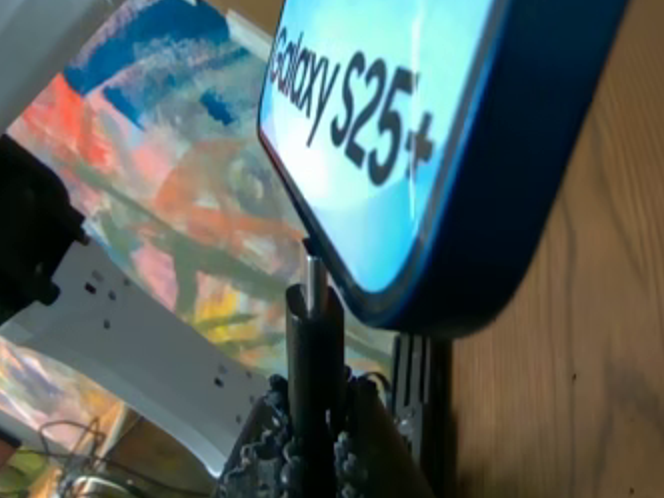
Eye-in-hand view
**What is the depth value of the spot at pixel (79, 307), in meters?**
0.364m

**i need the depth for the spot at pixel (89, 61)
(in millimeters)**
973mm

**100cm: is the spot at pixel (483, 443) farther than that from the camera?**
no

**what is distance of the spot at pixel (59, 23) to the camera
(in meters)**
0.227m

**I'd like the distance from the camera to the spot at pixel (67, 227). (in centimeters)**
36.4cm

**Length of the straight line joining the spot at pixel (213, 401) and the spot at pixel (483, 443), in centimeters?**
23.8cm

